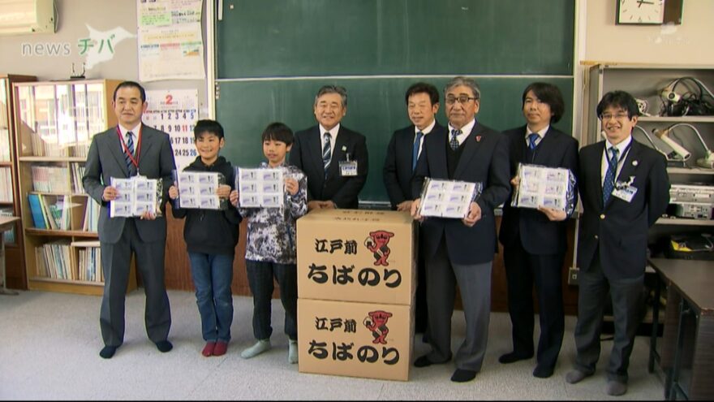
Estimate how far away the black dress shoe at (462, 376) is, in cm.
279.3
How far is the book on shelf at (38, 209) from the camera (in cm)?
438.3
